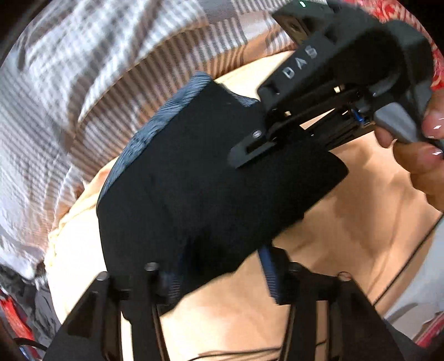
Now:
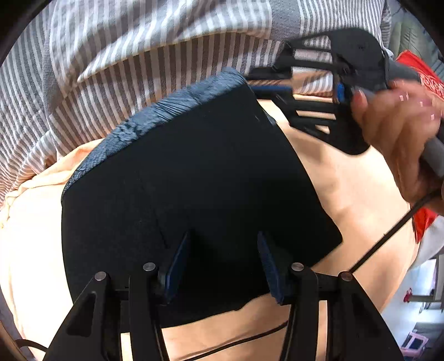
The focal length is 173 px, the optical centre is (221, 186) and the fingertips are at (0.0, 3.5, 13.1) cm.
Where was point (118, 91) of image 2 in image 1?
[113, 116]
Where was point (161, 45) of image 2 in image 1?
[128, 70]
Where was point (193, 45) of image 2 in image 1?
[153, 59]
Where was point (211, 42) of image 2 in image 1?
[165, 49]
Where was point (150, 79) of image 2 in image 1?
[134, 97]
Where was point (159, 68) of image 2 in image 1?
[136, 86]
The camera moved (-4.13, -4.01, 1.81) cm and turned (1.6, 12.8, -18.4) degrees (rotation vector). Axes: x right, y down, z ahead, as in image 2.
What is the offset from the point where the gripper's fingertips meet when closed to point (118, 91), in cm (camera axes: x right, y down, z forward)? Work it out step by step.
Same point in image 1: (113, 116)
Lens distortion: too large to triangulate
Depth ≈ 16.7 cm
Right of the camera ≈ -13.2 cm
Down from the camera ≈ -12.2 cm
Offset = (right, down, depth) − fingertips = (-13.2, -12.2, 16.7) − (0.0, 3.5, 13.1) = (-13.2, -15.7, 3.6) cm
Between the fingers? no
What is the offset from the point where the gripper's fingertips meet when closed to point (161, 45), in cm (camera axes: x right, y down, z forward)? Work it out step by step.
Same point in image 1: (128, 70)
Lens distortion: large, but it mostly cancels out here
Without the rotation = (128, 70) rotated by (-1.6, -12.8, 18.4) degrees = (123, 30)
Disparity in x = 123 − 161 = -38 px
Pixels from centre = 123 − 221 = -98 px
Depth = (focal length × move right − pixels from centre × move ahead) / disparity = (173 × (-4.13) − (-98) × 1.81) / (-38) = (-714.49 − (-177.38)) / (-38) = -537.11 / (-38) = 14.1 cm
Right of the camera ≈ -7.0 cm
Down from the camera ≈ -16.4 cm
Offset = (right, down, depth) − fingertips = (-7.0, -16.4, 14.1) − (0.0, 3.5, 13.1) = (-7.0, -19.9, 1.0) cm
Between the fingers? no
